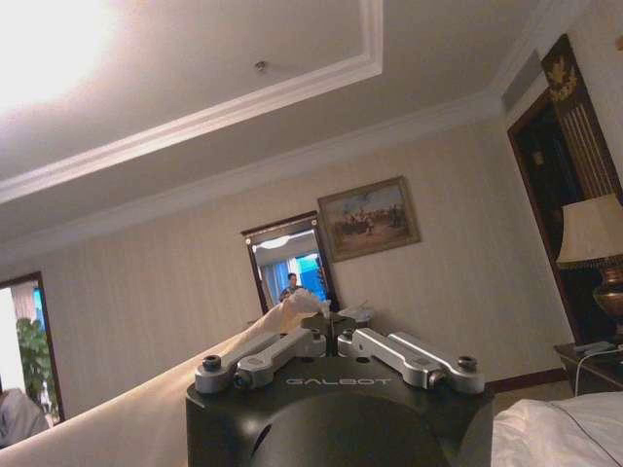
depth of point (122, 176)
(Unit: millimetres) Maybe 3215mm.
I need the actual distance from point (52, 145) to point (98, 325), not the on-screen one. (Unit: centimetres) About 207.6cm apart.
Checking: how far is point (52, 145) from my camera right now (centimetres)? It's roughly 270.5cm from the lens.
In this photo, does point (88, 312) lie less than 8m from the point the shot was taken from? yes
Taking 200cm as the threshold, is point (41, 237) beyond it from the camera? yes
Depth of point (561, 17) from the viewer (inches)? Depth: 86.4in.
